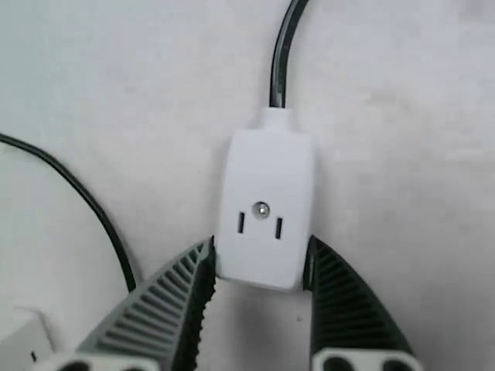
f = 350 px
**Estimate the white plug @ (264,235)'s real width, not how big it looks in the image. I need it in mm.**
approximately 27 mm

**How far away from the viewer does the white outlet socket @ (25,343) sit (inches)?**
approximately 5.7 in

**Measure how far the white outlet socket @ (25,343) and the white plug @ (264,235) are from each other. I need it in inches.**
approximately 4.7 in

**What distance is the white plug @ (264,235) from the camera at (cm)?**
approximately 10.4 cm

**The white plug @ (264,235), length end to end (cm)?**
approximately 5.4 cm

